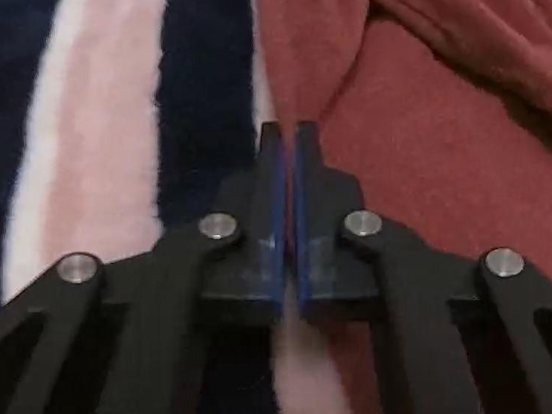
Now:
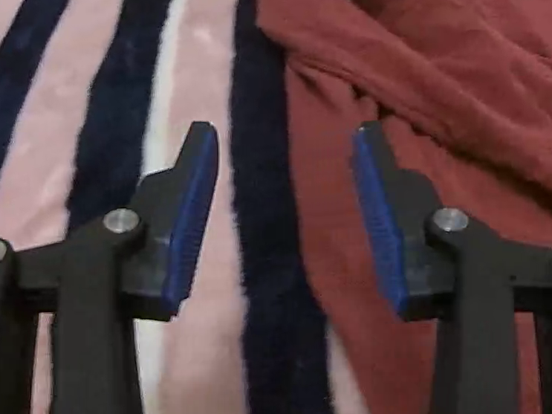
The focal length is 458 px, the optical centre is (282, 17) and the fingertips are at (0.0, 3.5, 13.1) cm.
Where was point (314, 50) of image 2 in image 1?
out of view
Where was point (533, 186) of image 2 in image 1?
[542, 118]
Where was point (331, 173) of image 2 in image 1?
[300, 63]
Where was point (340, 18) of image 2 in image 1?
out of view
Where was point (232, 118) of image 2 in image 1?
out of view
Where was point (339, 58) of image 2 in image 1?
out of view
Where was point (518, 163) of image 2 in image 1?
[529, 85]
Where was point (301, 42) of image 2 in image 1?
out of view
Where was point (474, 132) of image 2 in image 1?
[478, 42]
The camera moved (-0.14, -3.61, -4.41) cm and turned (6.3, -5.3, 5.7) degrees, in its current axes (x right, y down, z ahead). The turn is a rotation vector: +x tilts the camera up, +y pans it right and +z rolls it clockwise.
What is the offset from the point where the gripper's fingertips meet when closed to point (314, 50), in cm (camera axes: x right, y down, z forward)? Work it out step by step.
Same point in image 1: out of view, so can't triangulate
Depth by eye ~ 23.2 cm
Right of the camera = (x - centre x) * depth / focal length = (314 - 282) * 23.2 / 458 = 1.6 cm
Down from the camera = (y - centre y) * depth / focal length = (50 - 17) * 23.2 / 458 = 1.7 cm
Offset = (right, down, depth) - fingertips = (1.6, 1.7, 23.2) - (0.0, 3.5, 13.1) = (1.6, -1.8, 10.1) cm
Is that point where the fingertips would close? no
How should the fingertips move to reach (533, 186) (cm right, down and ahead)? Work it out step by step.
Same point in image 1: (542, 118)
Lens distortion: too large to triangulate
Depth by eye ~ 18.9 cm
Right of the camera ~ 12.4 cm
Down from the camera ~ 8.3 cm
Offset = (right, down, depth) - fingertips = (12.4, 8.3, 18.9) - (0.0, 3.5, 13.1) = (12.4, 4.8, 5.8) cm
Is that point where the fingertips would close? no
